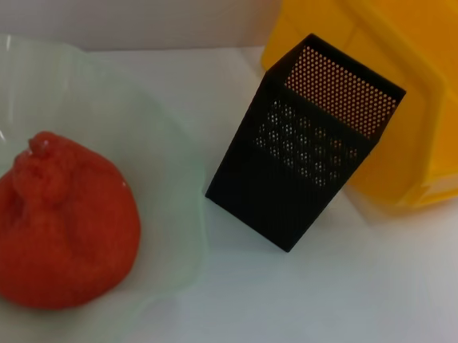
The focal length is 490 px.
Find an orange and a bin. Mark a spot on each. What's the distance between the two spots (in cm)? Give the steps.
Orange: pixel (52, 231), depth: about 22.7 cm
Bin: pixel (432, 96), depth: about 31.9 cm
Difference across the image: about 23.2 cm
Depth difference = 31.9 - 22.7 = 9.2 cm
Total distance = sqrt(difference across the image^2 + depth difference^2) = sqrt(23.2^2 + 9.2^2) = 25.0 cm
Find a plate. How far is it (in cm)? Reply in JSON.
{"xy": [177, 200], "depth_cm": 29.6}
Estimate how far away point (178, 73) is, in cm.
45.9
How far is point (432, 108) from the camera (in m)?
0.320
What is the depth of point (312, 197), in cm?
30.7
